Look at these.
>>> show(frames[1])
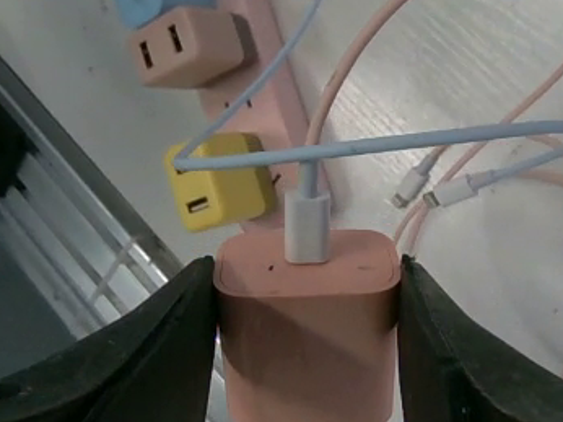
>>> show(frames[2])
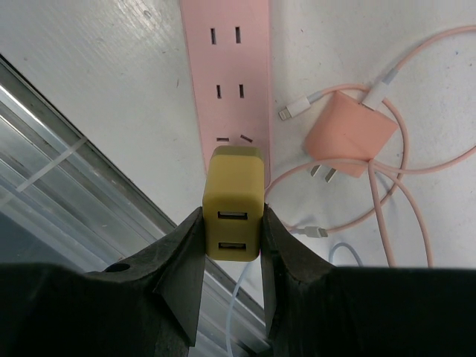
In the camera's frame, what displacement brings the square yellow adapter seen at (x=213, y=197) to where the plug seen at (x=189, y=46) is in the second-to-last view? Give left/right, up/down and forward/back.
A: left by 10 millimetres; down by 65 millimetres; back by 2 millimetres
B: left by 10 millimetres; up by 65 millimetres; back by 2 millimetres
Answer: B: left by 10 millimetres; up by 65 millimetres; back by 2 millimetres
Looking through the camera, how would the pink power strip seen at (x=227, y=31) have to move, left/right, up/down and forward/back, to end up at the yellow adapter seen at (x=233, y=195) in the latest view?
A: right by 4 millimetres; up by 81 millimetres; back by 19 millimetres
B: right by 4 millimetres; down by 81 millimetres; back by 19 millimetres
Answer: B: right by 4 millimetres; down by 81 millimetres; back by 19 millimetres
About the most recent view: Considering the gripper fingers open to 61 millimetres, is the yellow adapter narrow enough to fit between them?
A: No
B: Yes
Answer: B: Yes
